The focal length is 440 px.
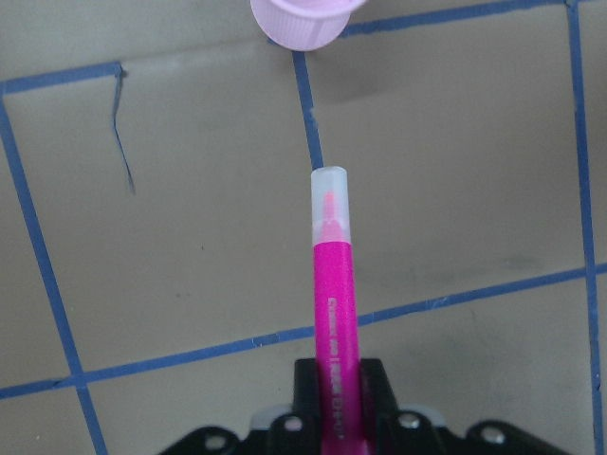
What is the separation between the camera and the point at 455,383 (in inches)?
16.71

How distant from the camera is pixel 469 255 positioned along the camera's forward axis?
40.4 centimetres

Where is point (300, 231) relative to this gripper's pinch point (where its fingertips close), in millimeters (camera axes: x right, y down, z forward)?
(-16, -54, 224)

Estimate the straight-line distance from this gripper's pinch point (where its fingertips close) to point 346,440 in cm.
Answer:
2.4

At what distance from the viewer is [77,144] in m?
0.354

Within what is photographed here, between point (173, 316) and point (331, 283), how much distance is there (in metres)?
0.261

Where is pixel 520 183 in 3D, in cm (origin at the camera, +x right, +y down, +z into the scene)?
(19.3, -4.0, 39.7)

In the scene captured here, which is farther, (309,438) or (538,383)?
(538,383)

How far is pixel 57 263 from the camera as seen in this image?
1.208 feet

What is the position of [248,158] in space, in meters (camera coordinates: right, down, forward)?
(-0.047, -0.058, 0.370)

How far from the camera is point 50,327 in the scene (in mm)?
376

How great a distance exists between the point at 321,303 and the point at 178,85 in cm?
26.2

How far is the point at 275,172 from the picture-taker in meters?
0.374

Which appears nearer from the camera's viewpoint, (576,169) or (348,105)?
(348,105)

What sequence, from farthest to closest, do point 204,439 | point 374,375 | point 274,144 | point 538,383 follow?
point 538,383, point 274,144, point 374,375, point 204,439

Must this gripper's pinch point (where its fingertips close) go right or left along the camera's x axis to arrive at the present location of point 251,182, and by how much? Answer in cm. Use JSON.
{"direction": "left", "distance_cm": 5.7}

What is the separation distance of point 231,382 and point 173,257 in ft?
0.416

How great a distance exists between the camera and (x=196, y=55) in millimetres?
352

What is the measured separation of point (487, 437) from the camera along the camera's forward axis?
4.06 inches

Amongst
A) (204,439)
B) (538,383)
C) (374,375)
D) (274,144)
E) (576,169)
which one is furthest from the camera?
(538,383)

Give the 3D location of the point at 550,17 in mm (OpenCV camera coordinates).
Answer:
(210, -180, 375)

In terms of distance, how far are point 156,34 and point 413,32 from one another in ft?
0.683

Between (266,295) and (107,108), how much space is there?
0.202 meters

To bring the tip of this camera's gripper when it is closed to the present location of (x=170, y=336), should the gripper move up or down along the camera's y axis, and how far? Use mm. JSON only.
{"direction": "down", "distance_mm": 38}

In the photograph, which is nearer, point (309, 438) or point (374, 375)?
point (309, 438)

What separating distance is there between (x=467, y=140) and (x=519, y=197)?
7.3cm

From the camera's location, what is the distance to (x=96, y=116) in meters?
0.352
